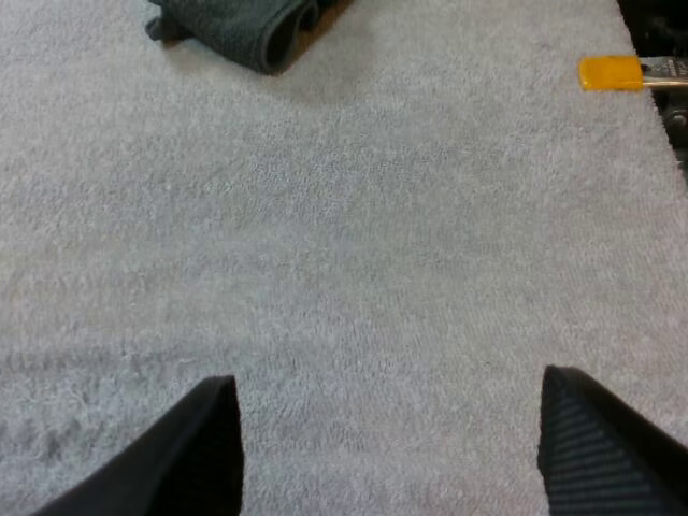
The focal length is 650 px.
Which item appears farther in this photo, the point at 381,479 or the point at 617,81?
the point at 617,81

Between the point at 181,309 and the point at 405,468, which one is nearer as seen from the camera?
the point at 405,468

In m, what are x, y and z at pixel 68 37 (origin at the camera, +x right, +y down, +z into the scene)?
(-0.220, -0.180, 0.512)

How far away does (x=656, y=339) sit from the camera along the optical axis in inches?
11.70

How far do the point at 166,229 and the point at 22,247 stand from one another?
0.084 m

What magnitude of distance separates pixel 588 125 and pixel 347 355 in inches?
7.95

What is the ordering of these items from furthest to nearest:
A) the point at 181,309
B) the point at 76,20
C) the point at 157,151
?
the point at 76,20, the point at 157,151, the point at 181,309

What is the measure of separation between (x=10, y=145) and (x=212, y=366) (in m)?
0.238

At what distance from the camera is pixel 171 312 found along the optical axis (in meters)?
0.336

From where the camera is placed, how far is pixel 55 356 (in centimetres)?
32.8

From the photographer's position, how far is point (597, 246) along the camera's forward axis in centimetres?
33.2

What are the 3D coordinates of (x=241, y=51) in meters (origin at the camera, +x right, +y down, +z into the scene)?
(-0.070, -0.139, 0.421)

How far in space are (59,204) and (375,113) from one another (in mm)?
200

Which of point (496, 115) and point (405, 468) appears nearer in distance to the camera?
point (405, 468)

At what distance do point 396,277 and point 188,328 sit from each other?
0.353 ft

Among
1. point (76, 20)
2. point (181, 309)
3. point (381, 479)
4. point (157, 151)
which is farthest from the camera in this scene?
point (76, 20)

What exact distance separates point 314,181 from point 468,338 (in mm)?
136

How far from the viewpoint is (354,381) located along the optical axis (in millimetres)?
301

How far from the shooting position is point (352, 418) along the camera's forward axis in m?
0.290

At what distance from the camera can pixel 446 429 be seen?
282mm

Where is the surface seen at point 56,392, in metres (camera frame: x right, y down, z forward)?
(-0.141, 0.060, 0.315)

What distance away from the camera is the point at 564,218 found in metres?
0.345

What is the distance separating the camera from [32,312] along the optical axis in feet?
1.137
